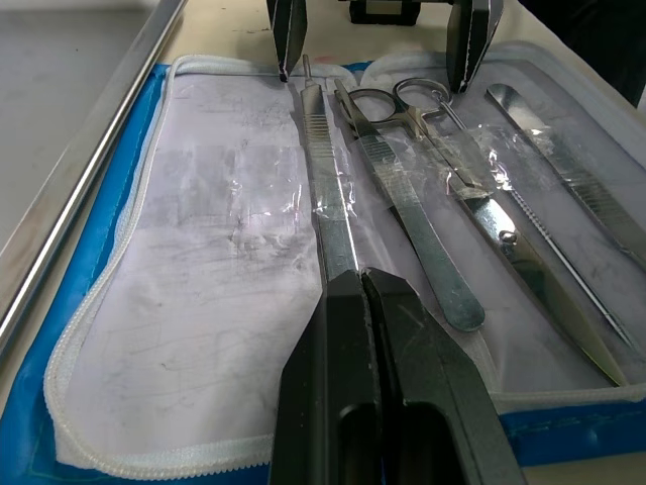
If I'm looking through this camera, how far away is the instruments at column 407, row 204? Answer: Roughly 12.4 cm from the viewpoint.
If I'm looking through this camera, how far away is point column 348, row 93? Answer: Roughly 17.3 cm from the viewpoint.
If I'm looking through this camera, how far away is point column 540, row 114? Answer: Roughly 15.6 cm from the viewpoint.
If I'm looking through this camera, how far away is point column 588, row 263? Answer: Roughly 11.0 cm from the viewpoint.
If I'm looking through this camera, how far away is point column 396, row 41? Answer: Roughly 21.1 cm from the viewpoint.
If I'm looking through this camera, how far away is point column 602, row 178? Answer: Roughly 13.1 cm from the viewpoint.
